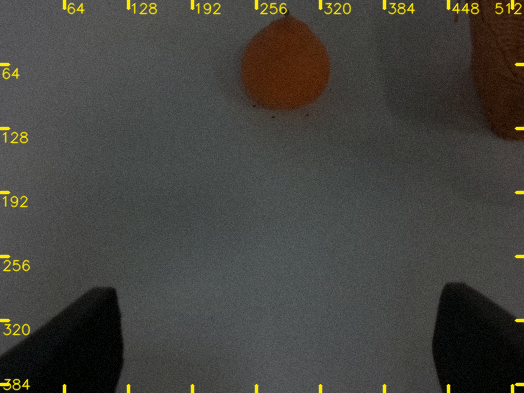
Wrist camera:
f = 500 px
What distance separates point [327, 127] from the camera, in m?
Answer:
0.482
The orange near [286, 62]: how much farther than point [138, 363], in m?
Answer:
0.084
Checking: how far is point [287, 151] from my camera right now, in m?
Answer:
0.465
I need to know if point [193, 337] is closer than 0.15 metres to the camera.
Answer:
no
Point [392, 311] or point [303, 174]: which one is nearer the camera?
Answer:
point [392, 311]
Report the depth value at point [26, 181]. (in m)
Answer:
0.437
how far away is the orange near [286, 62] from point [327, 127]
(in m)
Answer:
0.080
